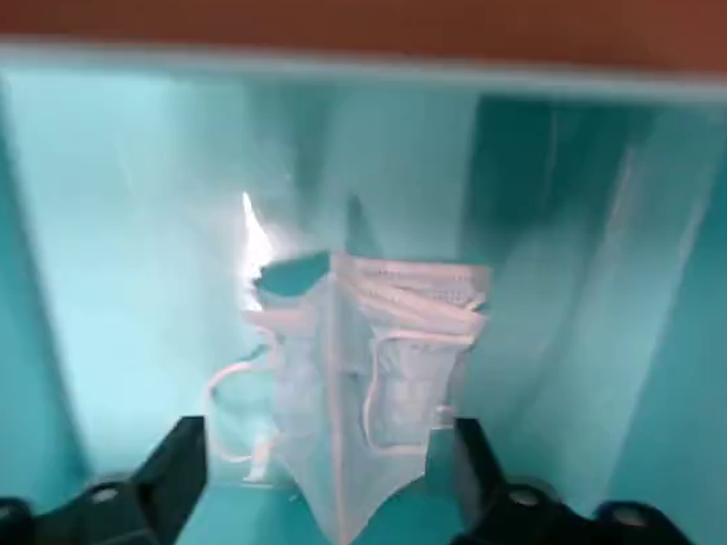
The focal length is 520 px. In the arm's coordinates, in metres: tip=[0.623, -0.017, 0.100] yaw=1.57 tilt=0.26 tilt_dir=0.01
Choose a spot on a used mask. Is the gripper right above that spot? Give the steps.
Used mask: at (364, 394)
Going straight down, the gripper lands at: (344, 301)
Offset right in the picture: about 0.009 m
Offset up in the picture: about -0.046 m
Picture right, in the arm's axes = (cos(yaw), sin(yaw)) = (cos(1.57), sin(1.57)) = (0.001, 1.000)
Picture up, in the arm's axes = (-sin(yaw), cos(yaw)) = (-1.000, 0.001)
Move = offset right * picture right + offset up * picture up = 0.009 * (0.001, 1.000) + (-0.046) * (-1.000, 0.001) = (0.046, 0.009) m
Target = tip + move = (0.623, -0.017) + (0.046, 0.009) = (0.669, -0.008) m
Length of the move = sqrt(0.046^2 + 0.009^2) = 0.047 m
Lined up (within 0.02 m)? 0.047 >= 0.02, so no
